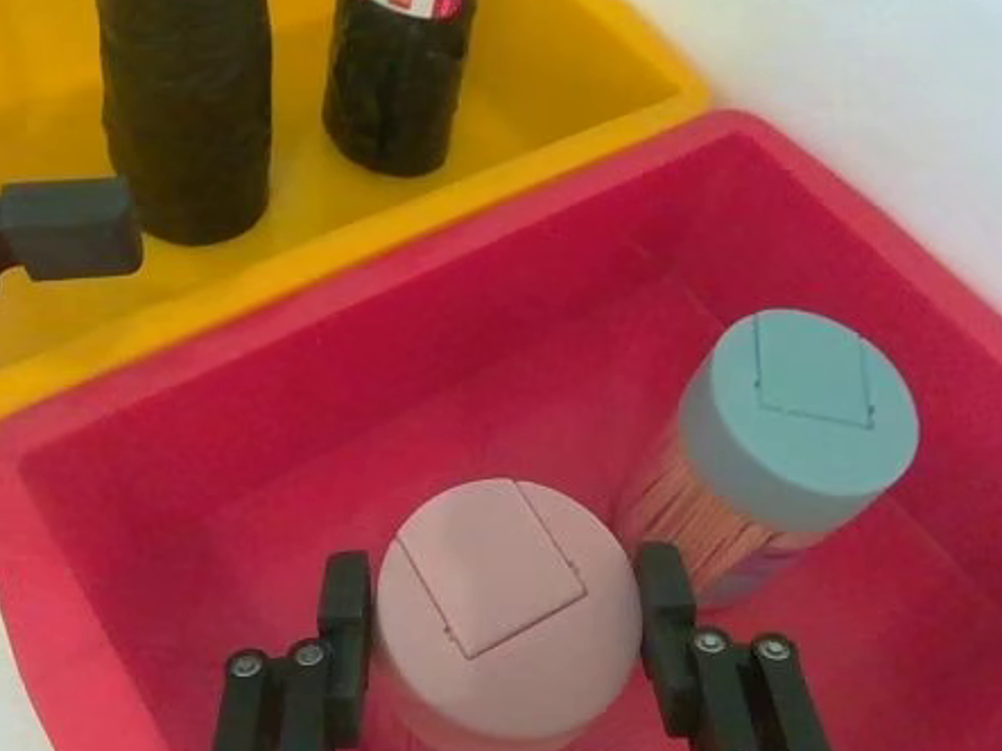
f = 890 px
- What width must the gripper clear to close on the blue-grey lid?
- That'd be about 46 mm.
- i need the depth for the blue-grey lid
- The camera is 191 mm from the blue-grey lid.
